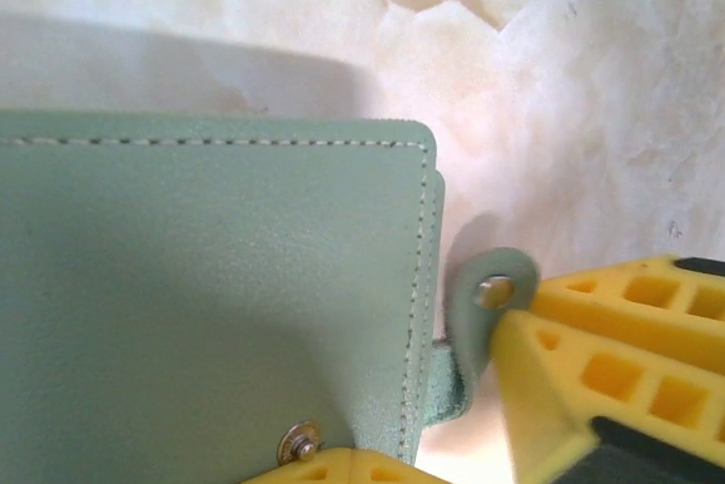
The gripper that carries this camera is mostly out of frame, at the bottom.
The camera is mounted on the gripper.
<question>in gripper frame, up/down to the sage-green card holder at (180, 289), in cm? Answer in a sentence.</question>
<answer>Move 4.4 centimeters up.</answer>
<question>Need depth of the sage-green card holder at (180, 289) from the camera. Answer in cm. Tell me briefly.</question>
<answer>Depth: 6.4 centimeters.</answer>
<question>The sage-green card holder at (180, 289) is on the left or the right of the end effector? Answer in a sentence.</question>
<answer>I'd say left.</answer>
